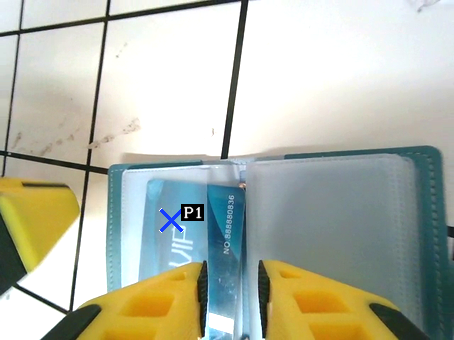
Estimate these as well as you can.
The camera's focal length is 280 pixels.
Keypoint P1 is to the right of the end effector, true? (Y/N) N
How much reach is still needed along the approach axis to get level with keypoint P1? 4.7 cm
